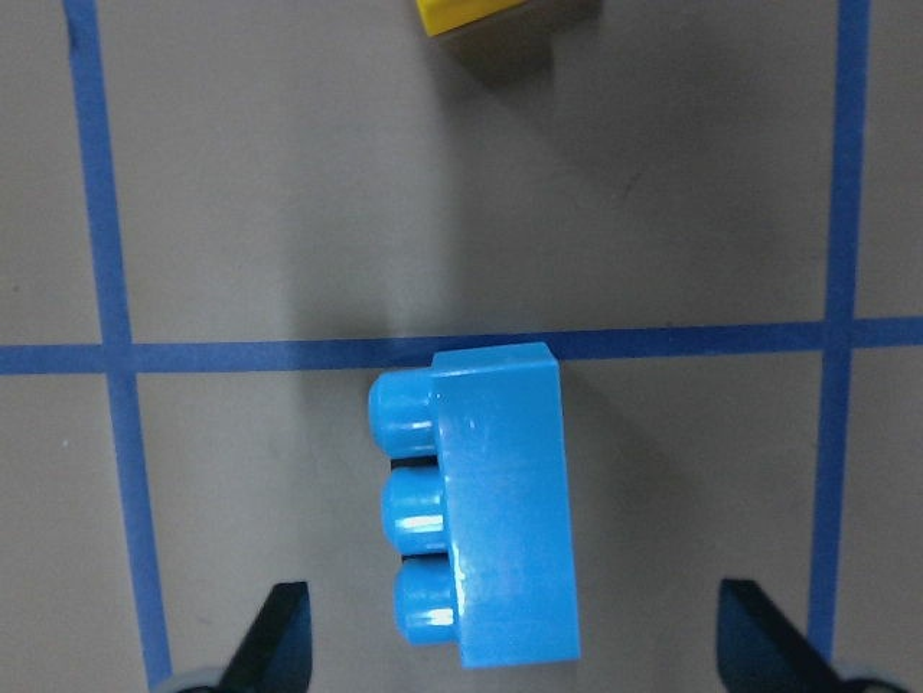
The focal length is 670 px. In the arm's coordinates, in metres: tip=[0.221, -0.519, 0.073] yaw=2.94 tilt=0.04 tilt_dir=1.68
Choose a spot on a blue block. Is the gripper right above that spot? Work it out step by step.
Blue block: at (482, 519)
Where the gripper would land: (507, 527)
Error right in the picture: about -0.007 m
Error up in the picture: about 0.004 m
Picture right, in the arm's axes = (cos(yaw), sin(yaw)) = (cos(2.94), sin(2.94)) = (-0.980, 0.200)
Picture up, in the arm's axes = (-sin(yaw), cos(yaw)) = (-0.200, -0.980)
Move = error right * picture right + error up * picture up = -0.007 * (-0.980, 0.200) + 0.004 * (-0.200, -0.980) = (0.006, -0.005) m
Target = tip + move = (0.221, -0.519) + (0.006, -0.005) = (0.227, -0.524) m
Distance to move = sqrt(0.006^2 + (-0.005)^2) = 0.008 m
Lined up (within 0.02 m)? 0.008 < 0.02, so yes
